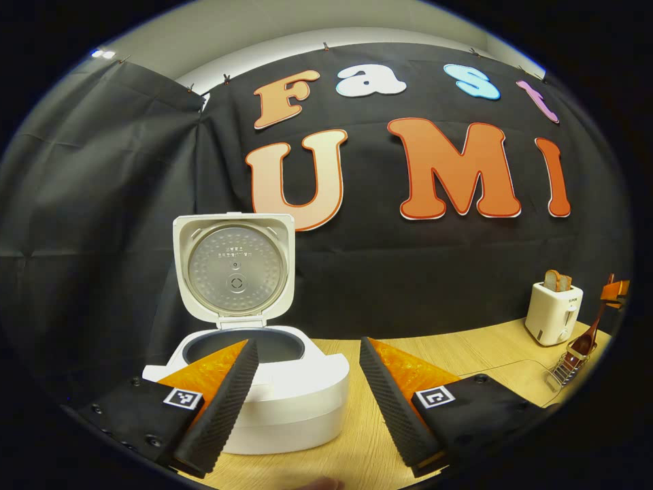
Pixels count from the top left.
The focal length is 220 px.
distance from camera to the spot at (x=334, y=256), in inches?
22.0 in from the camera.
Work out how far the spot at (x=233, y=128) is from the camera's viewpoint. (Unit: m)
Depth: 0.719 m.
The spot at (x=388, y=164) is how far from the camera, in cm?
I'd say 49.2 cm.
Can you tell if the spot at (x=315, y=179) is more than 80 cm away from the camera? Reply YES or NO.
NO
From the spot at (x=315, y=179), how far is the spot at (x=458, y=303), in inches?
Approximately 22.0 in.
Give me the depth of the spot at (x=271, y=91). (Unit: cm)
About 65.4 cm from the camera.
